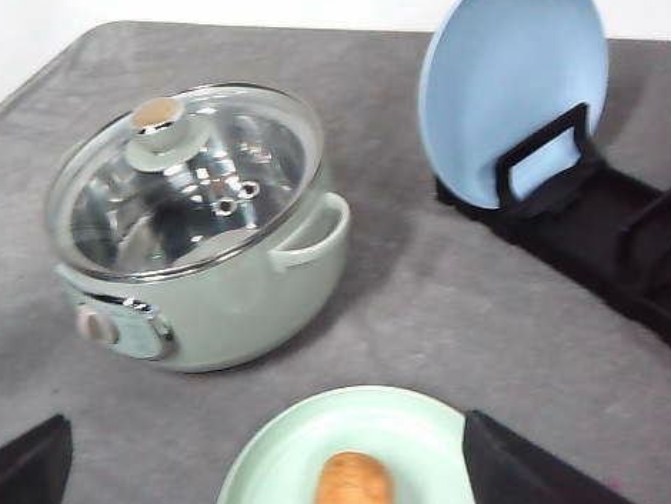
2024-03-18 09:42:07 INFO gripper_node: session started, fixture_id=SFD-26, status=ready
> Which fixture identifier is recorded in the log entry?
SFD-26
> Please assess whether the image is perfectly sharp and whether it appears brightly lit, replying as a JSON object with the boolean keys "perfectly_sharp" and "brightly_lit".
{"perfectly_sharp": false, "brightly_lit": true}
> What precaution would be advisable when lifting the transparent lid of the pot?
Grip it by the top knob.
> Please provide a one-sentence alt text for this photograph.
A lidded electric pot stands on a grey surface near two plates, one of which is held upright in a black rack.
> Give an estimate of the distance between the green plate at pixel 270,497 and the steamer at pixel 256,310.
about 13.5 cm
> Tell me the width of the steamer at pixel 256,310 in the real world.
about 22.3 cm
